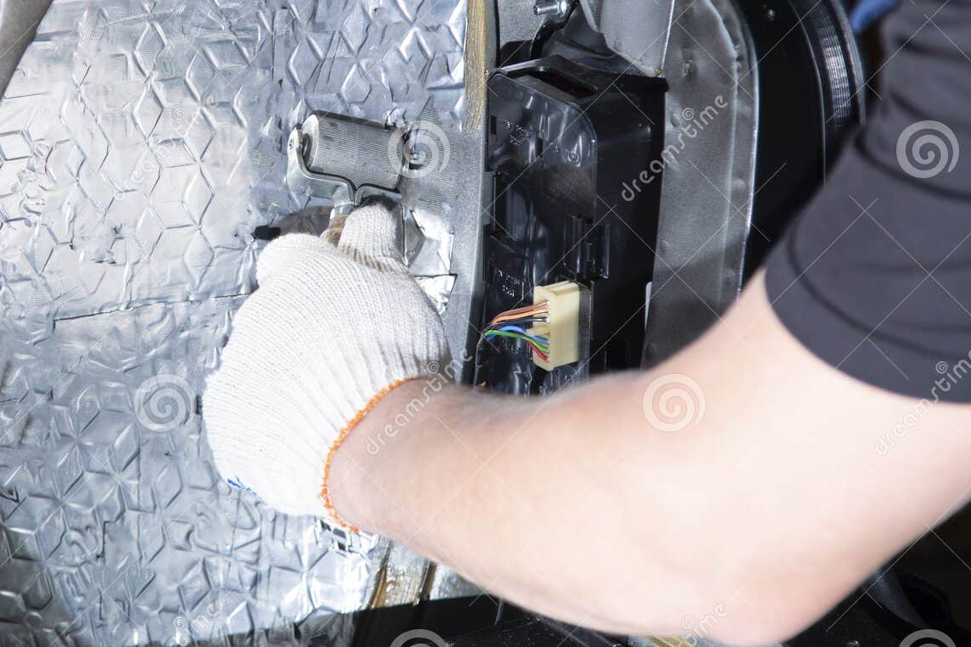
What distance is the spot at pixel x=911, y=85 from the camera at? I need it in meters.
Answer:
It's roughly 0.457 m from the lens.
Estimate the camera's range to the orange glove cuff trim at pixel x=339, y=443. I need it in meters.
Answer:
It's about 0.664 m away.
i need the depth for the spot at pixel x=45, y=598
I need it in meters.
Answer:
The spot at pixel x=45, y=598 sits about 0.786 m away.
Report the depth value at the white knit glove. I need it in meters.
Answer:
I'd say 0.688 m.
